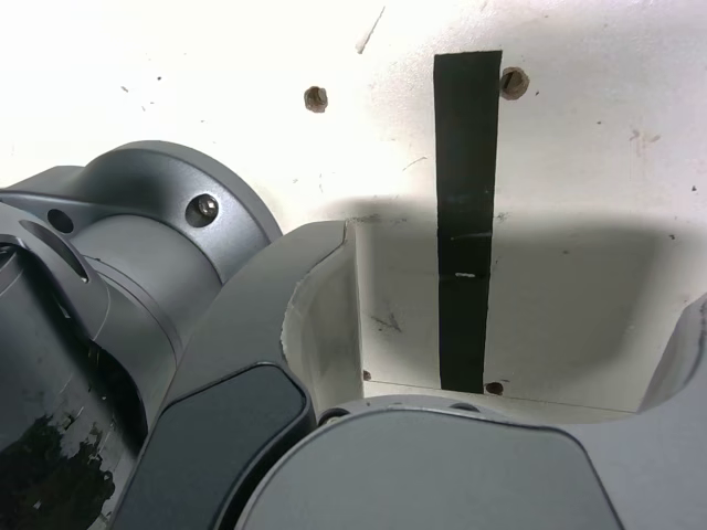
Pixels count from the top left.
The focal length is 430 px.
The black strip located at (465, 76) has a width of 19 mm.
